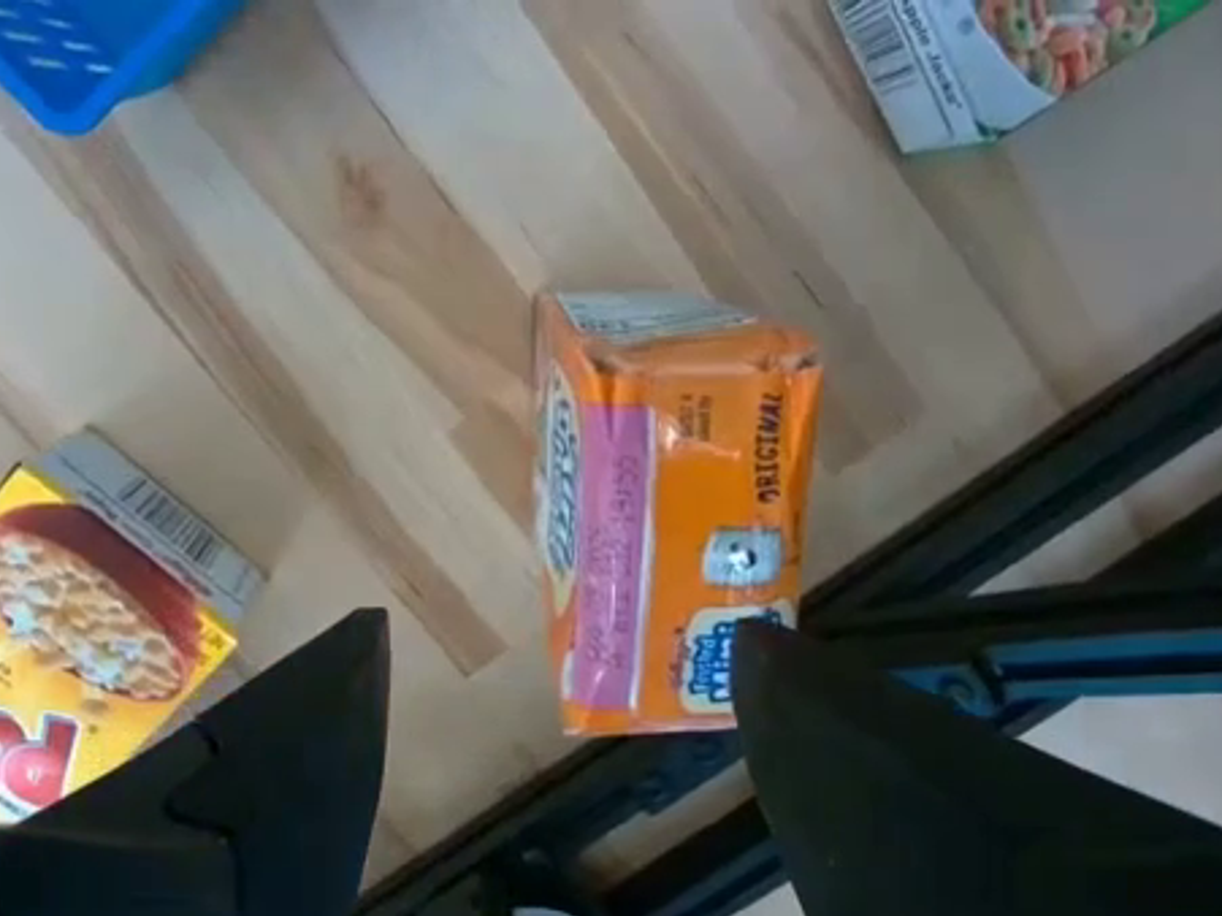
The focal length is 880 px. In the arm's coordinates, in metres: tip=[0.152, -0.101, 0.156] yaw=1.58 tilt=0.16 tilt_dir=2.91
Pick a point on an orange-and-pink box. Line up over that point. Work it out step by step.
Orange-and-pink box: pixel (662, 516)
Going straight down, the gripper lands at: (500, 455)
Error right in the picture ≈ 0.020 m
Error up in the picture ≈ 0.010 m (as if seen from straight overhead; perspective puts the point's pixel below the landing spot)
Picture right, in the arm's axes = (cos(yaw), sin(yaw)) = (cos(1.58), sin(1.58)) = (-0.009, 1.000)
Picture up, in the arm's axes = (-sin(yaw), cos(yaw)) = (-1.000, -0.009)
Move = error right · picture right + error up · picture up = 0.020 · (-0.009, 1.000) + 0.010 · (-1.000, -0.009) = (-0.010, 0.020) m
Goal = tip + move = (0.152, -0.101) + (-0.010, 0.020) = (0.142, -0.081) m
Length of the move = √((-0.010)² + 0.020²) = 0.022 m
Lined up already (within 0.02 m)? 0.022 ≥ 0.02, so no
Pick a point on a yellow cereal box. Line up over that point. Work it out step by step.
Yellow cereal box: pixel (17, 665)
Going straight down, the gripper lands at: (500, 455)
Error right in the picture ≈ -0.130 m
Error up in the picture ≈ -0.048 m
Picture right, in the arm's axes = (cos(yaw), sin(yaw)) = (cos(1.58), sin(1.58)) = (-0.009, 1.000)
Picture up, in the arm's axes = (-sin(yaw), cos(yaw)) = (-1.000, -0.009)
Move = error right · picture right + error up · picture up = -0.130 · (-0.009, 1.000) + (-0.048) · (-1.000, -0.009) = (0.049, -0.130) m
Goal = tip + move = (0.152, -0.101) + (0.049, -0.130) = (0.201, -0.231) m
Length of the move = √(0.049² + (-0.130)²) = 0.139 m
Lined up already (within 0.02 m)? 0.139 ≥ 0.02, so no
